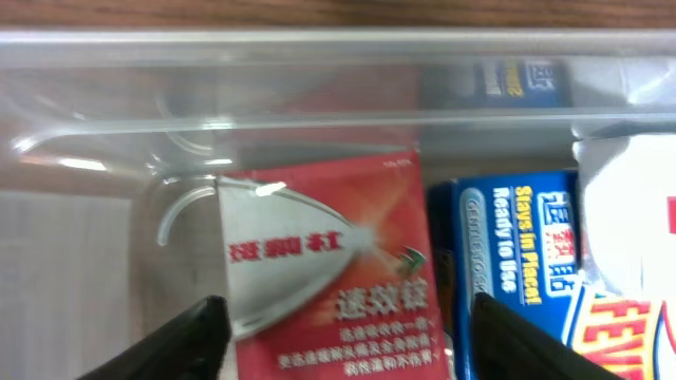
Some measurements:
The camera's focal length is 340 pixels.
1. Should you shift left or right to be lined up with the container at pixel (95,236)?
Left.
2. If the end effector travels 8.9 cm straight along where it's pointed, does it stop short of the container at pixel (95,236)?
No.
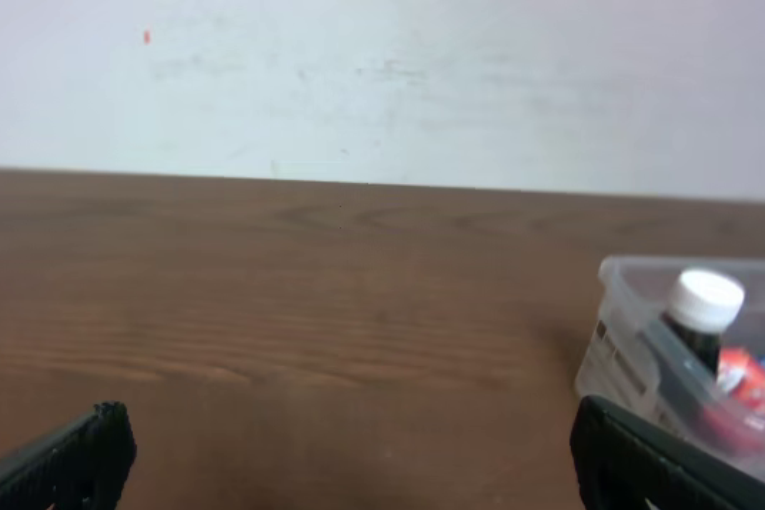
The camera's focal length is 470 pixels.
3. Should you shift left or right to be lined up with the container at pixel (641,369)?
Right.
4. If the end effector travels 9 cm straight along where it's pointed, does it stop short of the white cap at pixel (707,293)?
Yes.
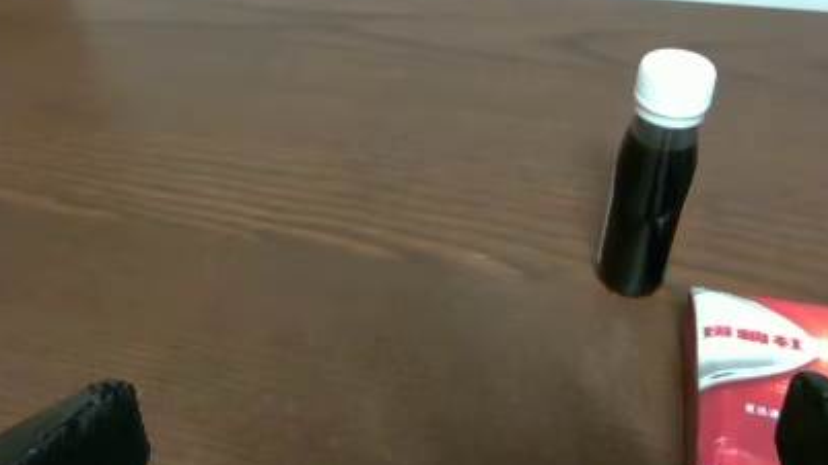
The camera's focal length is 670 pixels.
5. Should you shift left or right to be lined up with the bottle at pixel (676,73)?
Right.
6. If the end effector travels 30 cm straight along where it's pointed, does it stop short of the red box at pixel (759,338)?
No.
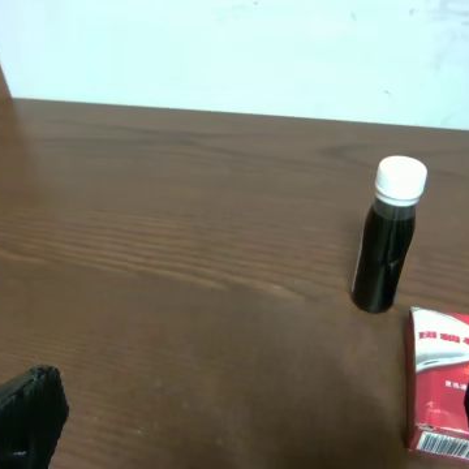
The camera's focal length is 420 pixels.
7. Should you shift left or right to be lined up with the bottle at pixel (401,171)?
Right.
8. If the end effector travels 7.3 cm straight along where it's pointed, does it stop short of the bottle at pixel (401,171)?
Yes.
